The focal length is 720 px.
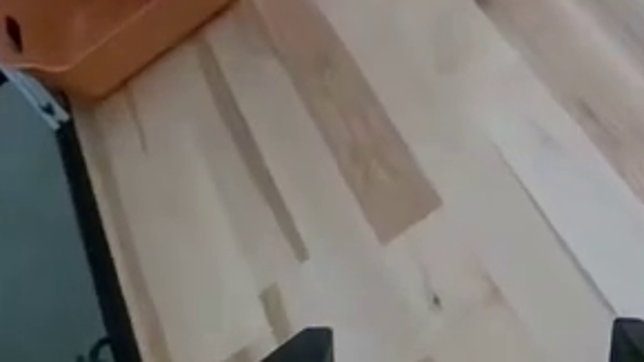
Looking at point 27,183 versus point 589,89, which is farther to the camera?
point 27,183

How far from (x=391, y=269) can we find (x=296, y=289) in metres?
0.068

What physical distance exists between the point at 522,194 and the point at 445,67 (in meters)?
0.110

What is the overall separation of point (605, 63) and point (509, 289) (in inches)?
5.71

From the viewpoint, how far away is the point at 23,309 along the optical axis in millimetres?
1957

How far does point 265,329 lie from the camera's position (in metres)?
0.459

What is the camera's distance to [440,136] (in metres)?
0.451

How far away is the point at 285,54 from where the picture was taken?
0.554 metres

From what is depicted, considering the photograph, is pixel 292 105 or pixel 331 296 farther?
pixel 292 105

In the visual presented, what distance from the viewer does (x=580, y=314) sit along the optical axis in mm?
360

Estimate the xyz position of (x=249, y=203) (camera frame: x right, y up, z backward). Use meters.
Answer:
(-0.049, -0.016, -0.510)

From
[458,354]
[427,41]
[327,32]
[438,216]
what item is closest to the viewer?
[458,354]

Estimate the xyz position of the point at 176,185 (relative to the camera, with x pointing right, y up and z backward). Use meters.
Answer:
(-0.109, -0.004, -0.556)

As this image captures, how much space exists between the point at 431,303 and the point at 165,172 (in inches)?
10.11

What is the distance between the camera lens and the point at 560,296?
0.369m

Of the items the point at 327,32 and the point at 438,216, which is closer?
the point at 438,216

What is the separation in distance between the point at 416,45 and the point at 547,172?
0.454ft

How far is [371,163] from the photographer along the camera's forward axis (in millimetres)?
470

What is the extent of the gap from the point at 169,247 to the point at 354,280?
16.1 cm

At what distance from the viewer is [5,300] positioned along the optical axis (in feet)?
6.587

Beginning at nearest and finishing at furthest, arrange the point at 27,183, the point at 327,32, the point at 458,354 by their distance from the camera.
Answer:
the point at 458,354, the point at 327,32, the point at 27,183

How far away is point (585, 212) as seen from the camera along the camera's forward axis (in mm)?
381

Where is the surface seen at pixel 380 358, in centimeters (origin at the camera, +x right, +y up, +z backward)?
(3.5, -10.3, -40.9)
